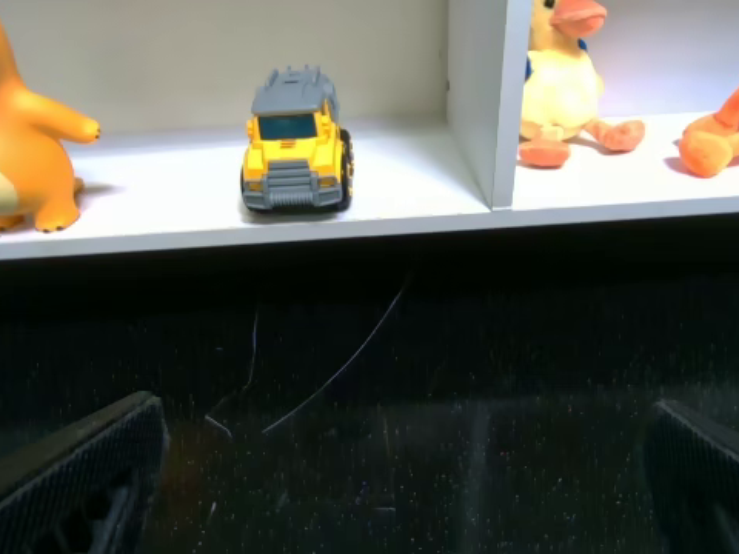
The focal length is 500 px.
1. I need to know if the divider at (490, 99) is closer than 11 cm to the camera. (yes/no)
No
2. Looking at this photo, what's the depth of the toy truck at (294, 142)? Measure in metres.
0.277
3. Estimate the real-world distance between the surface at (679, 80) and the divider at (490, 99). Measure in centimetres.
23.3
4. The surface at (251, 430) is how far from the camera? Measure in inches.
11.1
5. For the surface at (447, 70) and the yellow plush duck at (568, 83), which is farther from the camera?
surface at (447, 70)
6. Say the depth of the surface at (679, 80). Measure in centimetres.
40.2
